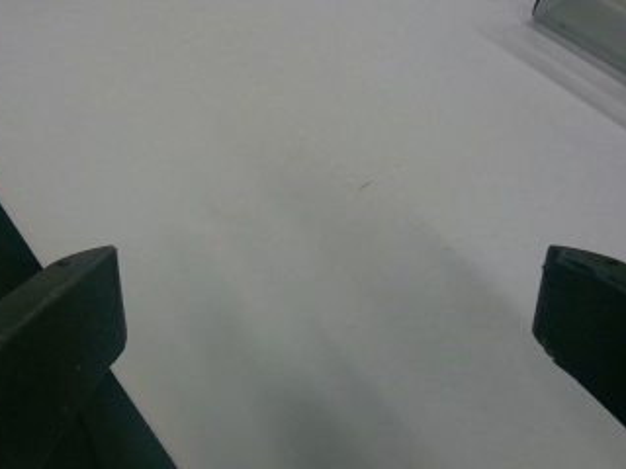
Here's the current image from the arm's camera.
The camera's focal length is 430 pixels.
**Question:** If you measured from the camera, would the surface at 83,374 or the surface at 218,376 be closer?
**Answer:** the surface at 83,374

**Question:** What distance separates the surface at 126,272 from the surface at 83,374?
**Answer:** 92 mm

**Question:** nearer the camera? the surface at 190,55 or the surface at 306,440
**Answer:** the surface at 306,440

**Question:** Please tell me the depth of the surface at 126,272 as seen from the camera.
**Answer:** 159 mm

**Question:** Does the surface at 366,108 or the surface at 227,448 sit farther from the camera?
**Answer:** the surface at 366,108

**Question:** Work out how far the surface at 306,440 is from the surface at 218,376.
**Answer:** 36 mm

**Question:** Give the 3D distance separating the surface at 227,448 and the surface at 190,55.
**Answer:** 183 mm

